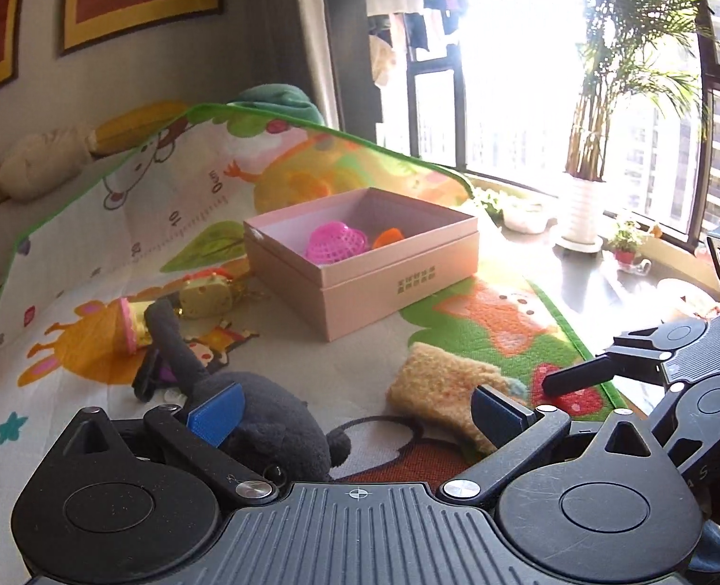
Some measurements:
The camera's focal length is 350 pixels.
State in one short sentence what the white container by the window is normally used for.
It is normally used for holding a growing plant.
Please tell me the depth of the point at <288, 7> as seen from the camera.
In this image, the depth of the point at <288, 7> is roughly 0.744 meters.
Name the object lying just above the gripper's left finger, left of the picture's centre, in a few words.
A dark grey plush toy.
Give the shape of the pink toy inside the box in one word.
Round
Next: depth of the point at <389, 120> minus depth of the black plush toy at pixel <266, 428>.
The depth of the point at <389, 120> minus the depth of the black plush toy at pixel <266, 428> comes out to 3.394 meters.
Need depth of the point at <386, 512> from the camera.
In this image, the depth of the point at <386, 512> is roughly 0.054 meters.
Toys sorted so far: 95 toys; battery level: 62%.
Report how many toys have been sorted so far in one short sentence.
95 toys have been sorted so far.
